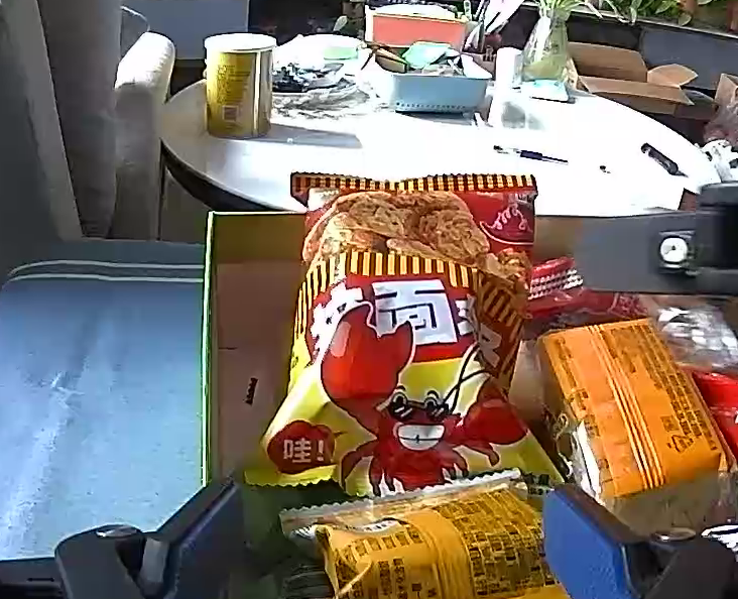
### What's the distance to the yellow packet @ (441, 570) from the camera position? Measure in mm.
149 millimetres, roughly.

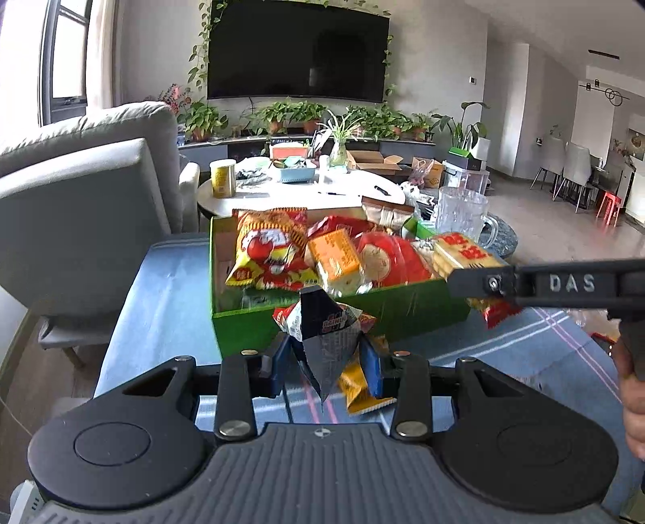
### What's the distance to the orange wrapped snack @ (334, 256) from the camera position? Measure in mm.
305 millimetres, roughly.

